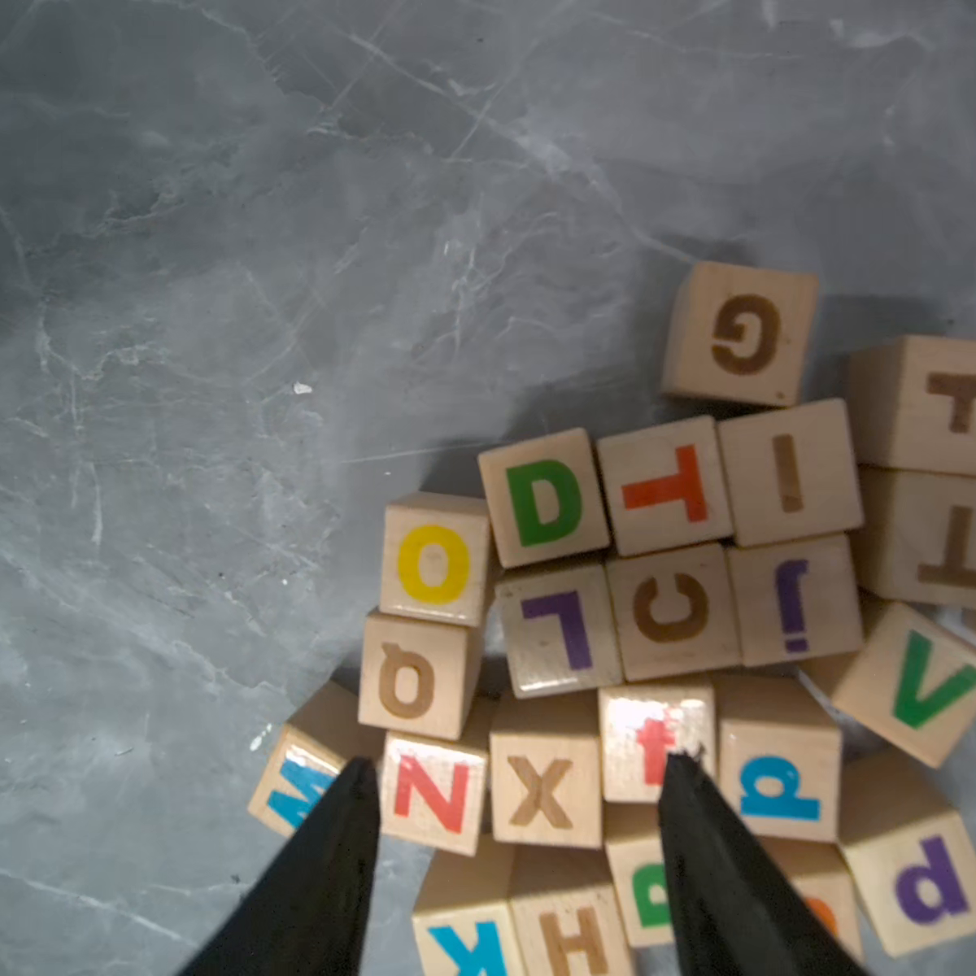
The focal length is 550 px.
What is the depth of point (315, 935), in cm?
7.7
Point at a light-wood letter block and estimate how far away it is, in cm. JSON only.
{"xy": [921, 882], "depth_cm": 13.6}
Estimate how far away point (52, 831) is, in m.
0.206
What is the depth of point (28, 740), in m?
0.204
